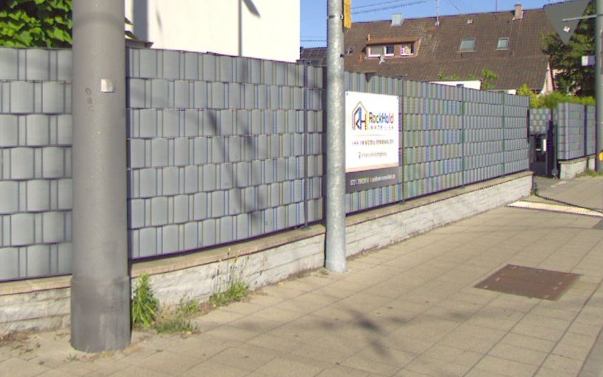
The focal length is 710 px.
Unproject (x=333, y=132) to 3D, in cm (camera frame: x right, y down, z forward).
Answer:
(28, -50, 663)

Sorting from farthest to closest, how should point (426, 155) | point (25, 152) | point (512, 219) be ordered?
point (512, 219), point (426, 155), point (25, 152)

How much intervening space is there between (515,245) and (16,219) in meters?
5.80

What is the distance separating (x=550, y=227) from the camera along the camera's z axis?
1004 centimetres

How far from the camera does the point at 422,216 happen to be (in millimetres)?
9169

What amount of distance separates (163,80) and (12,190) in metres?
1.28

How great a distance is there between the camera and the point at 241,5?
1458 cm

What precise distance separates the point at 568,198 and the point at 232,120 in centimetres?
1032

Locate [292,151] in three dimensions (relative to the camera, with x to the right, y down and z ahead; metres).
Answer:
(-0.09, -0.32, 6.33)

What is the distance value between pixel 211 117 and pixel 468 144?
21.7ft

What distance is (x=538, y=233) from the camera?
30.9 ft

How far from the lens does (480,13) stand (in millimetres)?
63108

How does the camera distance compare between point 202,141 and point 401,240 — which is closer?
point 202,141

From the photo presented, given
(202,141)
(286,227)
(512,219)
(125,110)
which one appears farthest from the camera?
(512,219)

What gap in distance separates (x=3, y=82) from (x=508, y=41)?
6002 centimetres

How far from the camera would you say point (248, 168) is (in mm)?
5722

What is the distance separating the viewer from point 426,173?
9487mm

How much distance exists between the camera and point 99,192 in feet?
13.0

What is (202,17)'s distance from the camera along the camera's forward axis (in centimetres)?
1319

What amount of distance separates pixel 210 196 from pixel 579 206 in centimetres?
920

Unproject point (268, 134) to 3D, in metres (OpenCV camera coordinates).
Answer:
(-0.28, -0.43, 5.95)

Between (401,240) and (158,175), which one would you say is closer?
(158,175)

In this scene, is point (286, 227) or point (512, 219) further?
point (512, 219)
